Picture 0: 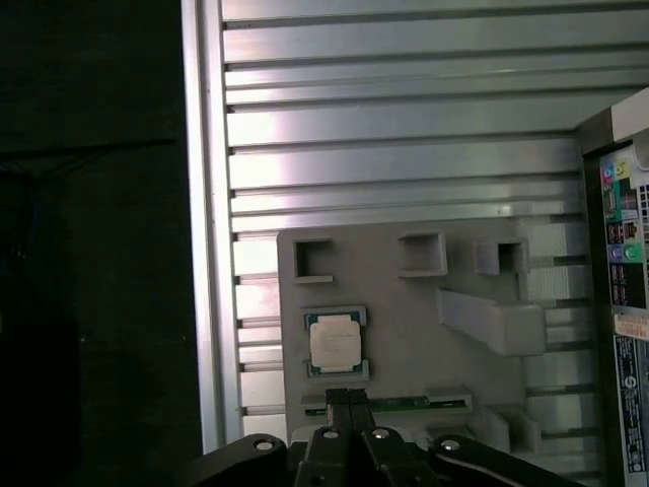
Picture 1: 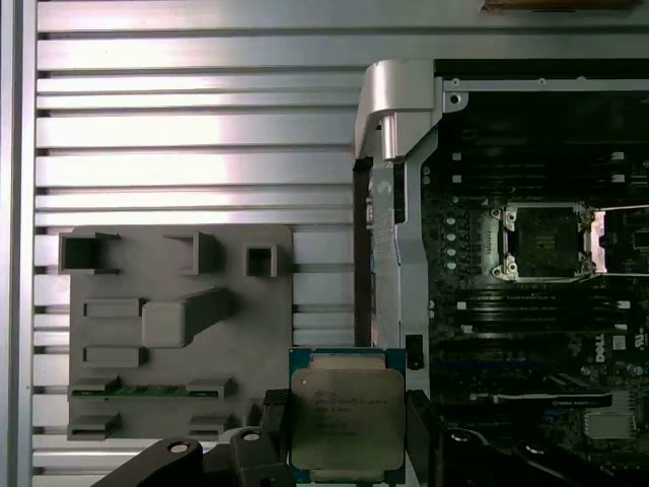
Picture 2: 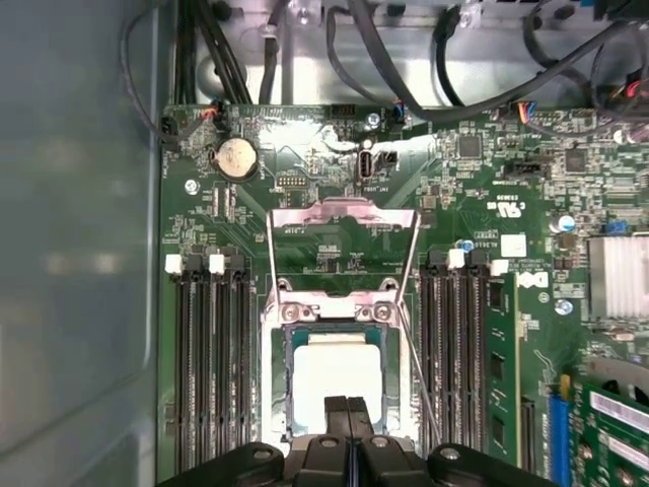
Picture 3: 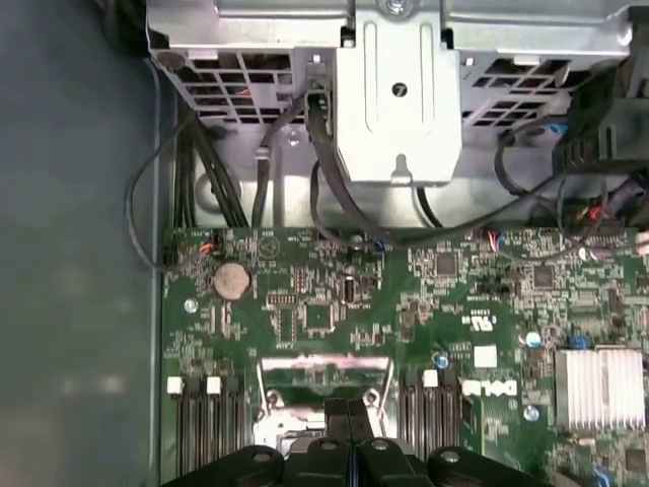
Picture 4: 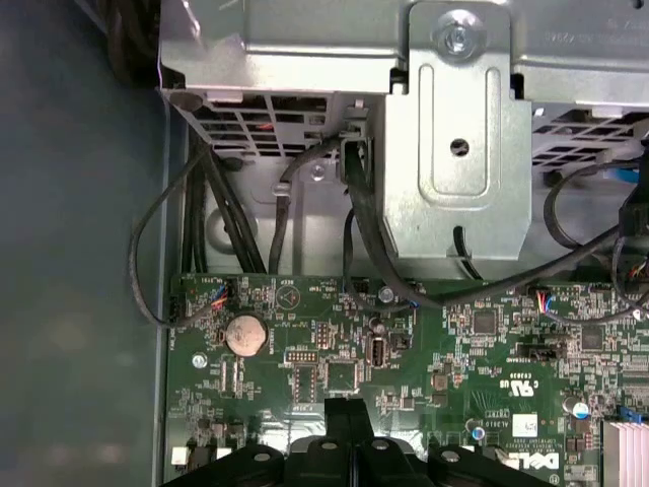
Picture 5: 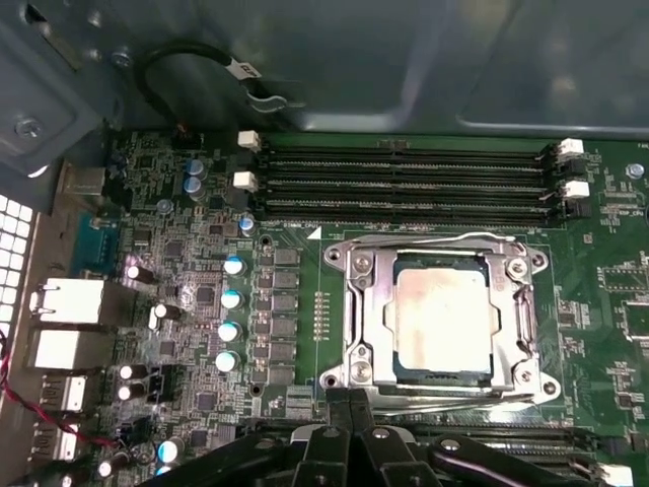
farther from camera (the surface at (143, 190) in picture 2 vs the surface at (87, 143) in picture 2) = The surface at (143, 190) in picture 2.
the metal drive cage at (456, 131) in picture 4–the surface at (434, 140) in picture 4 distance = 0.8 centimeters.
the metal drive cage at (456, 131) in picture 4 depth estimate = 12.9 centimeters.
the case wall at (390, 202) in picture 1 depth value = 24.4 centimeters.
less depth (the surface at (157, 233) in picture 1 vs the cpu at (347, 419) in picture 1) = The cpu at (347, 419) in picture 1.
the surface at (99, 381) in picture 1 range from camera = 37.7 centimeters.
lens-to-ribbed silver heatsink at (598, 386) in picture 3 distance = 22.2 centimeters.
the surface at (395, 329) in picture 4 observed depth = 20.8 centimeters.
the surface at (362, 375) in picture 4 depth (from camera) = 20.6 centimeters.
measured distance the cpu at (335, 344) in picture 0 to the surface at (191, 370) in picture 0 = 96.8 centimeters.
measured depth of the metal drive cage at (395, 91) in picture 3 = 15.5 centimeters.
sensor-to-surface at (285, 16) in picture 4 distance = 12.9 centimeters.
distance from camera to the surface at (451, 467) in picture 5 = 10.1 centimeters.
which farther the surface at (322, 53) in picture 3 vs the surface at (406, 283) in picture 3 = The surface at (406, 283) in picture 3.
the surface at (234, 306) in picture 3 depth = 22.8 centimeters.
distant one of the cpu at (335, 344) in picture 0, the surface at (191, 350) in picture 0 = The surface at (191, 350) in picture 0.
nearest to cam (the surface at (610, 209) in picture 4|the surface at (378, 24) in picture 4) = The surface at (378, 24) in picture 4.
